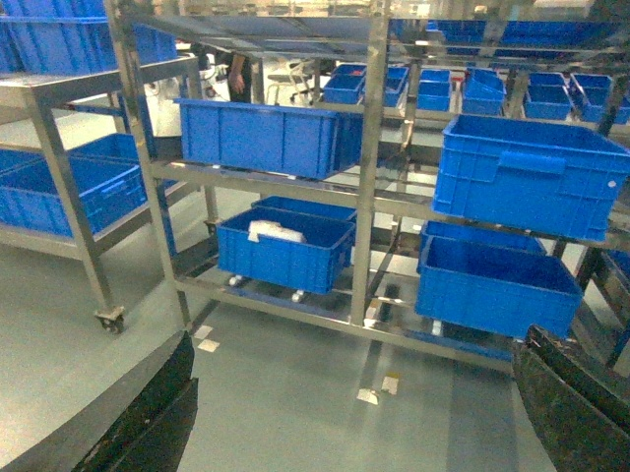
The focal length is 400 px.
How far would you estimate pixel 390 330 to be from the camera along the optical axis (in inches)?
44.89

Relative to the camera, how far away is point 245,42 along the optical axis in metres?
1.236

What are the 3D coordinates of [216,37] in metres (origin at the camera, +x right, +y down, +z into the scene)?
(-0.325, -0.629, 1.194)

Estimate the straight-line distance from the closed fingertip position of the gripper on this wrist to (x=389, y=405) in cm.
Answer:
124.5

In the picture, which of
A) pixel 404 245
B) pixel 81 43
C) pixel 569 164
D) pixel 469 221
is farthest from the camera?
pixel 404 245

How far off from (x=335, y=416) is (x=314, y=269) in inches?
17.62

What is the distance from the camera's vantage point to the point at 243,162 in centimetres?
108.5

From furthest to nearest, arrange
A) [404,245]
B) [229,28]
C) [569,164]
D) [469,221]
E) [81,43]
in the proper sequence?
[404,245]
[81,43]
[229,28]
[469,221]
[569,164]

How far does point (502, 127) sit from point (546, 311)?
514mm

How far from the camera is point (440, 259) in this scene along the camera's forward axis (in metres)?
1.432

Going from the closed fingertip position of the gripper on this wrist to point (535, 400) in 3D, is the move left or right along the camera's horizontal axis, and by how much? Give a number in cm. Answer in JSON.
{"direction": "right", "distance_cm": 4.2}

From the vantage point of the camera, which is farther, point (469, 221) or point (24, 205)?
point (24, 205)

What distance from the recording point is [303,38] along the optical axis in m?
1.097

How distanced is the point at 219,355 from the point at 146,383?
55.55 inches

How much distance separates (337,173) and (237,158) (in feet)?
0.905

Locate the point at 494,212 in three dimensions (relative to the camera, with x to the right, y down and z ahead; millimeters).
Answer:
(329, -65, 771)

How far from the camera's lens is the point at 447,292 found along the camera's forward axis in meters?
1.155

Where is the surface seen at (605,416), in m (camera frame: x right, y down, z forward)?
(0.053, 0.032, 0.075)

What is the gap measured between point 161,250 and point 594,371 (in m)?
1.330

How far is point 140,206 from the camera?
60.57 inches

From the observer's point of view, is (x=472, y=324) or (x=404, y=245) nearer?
(x=472, y=324)

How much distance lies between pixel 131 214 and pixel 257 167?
0.678 meters

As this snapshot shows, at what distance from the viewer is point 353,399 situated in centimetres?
125.6

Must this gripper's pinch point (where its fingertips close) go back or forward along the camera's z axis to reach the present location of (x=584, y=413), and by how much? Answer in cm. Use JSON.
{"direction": "back", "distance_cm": 2.1}

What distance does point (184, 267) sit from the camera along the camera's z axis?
1.384 m

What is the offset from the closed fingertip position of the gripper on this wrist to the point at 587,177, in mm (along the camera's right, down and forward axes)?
(449, -143, 591)
